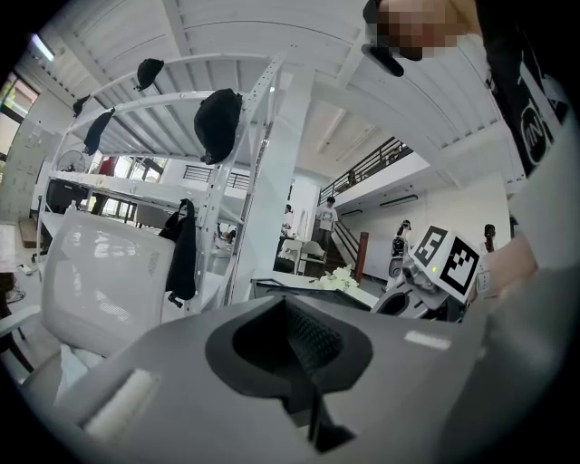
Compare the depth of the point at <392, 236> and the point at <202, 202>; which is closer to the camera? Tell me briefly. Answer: Going with the point at <202, 202>.
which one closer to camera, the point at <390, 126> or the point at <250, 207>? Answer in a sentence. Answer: The point at <250, 207> is nearer the lens.
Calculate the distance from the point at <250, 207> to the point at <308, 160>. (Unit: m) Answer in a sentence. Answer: I get 5.51 m.
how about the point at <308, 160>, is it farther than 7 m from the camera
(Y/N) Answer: N
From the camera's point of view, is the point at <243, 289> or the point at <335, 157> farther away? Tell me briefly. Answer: The point at <335, 157>.
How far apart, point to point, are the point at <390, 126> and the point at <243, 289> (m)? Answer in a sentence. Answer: That's roughly 2.44 m.
